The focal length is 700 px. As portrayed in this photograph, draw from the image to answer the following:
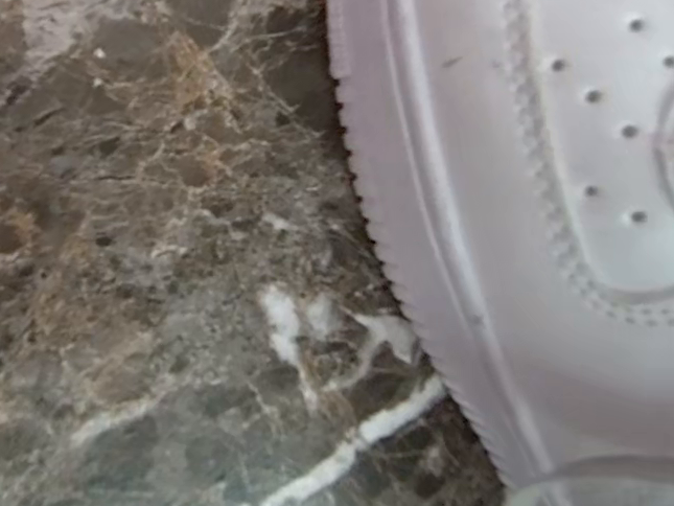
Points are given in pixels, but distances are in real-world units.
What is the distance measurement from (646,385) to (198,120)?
8.9 centimetres

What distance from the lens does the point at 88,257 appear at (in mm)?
134

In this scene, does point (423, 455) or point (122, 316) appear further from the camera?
point (423, 455)

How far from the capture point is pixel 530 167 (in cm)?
12.5

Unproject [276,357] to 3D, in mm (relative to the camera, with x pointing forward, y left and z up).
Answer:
(158, 15, -21)

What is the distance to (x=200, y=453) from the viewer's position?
151 mm

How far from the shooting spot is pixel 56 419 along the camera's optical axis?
0.441 feet

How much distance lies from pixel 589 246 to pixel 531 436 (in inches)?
1.56

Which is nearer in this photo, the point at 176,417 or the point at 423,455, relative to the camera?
the point at 176,417

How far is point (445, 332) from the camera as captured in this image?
15.4cm

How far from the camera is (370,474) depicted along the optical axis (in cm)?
17.3

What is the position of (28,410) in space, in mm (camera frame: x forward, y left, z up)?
(131, 60, -29)

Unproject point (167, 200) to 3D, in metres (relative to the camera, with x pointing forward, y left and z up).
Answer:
(0.141, 0.036, 0.010)

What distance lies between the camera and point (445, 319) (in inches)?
5.95

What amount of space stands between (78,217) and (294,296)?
0.165ft

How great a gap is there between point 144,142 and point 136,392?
4.7cm

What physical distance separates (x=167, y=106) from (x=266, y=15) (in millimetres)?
29

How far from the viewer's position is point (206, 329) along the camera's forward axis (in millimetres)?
148

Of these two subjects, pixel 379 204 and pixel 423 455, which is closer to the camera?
pixel 379 204

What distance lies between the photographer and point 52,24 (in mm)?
125

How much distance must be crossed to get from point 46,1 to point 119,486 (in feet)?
0.300
